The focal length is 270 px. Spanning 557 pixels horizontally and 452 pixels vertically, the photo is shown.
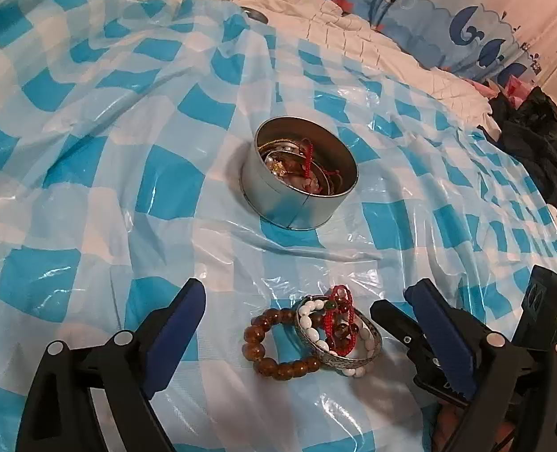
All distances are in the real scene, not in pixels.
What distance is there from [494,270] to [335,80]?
1.390 ft

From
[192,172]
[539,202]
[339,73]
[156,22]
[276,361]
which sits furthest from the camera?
[539,202]

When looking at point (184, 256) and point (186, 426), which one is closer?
point (186, 426)

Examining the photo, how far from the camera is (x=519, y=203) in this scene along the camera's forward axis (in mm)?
501

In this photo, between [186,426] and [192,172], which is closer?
[186,426]

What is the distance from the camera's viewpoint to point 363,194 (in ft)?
0.929

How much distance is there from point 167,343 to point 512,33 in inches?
63.07

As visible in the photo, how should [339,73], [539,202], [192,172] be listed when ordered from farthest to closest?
[539,202] > [339,73] > [192,172]

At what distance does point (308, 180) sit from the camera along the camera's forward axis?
0.243 meters

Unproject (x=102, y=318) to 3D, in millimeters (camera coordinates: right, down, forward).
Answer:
(-106, 57, 132)

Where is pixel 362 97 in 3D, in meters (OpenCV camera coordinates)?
(0.142, -0.223, 0.421)

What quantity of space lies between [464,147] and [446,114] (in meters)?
0.112

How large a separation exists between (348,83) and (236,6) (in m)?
0.253

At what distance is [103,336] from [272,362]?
10.1cm

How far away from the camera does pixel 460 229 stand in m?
0.287

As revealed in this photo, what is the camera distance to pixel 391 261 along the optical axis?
0.249 m

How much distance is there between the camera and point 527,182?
567 millimetres

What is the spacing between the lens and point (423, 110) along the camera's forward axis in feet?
1.676

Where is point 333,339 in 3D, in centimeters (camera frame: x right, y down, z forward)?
(3.7, 8.0, 17.8)

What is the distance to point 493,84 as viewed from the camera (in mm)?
935

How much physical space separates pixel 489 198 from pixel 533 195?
35.0 cm

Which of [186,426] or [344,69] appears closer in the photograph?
[186,426]

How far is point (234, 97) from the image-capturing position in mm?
294
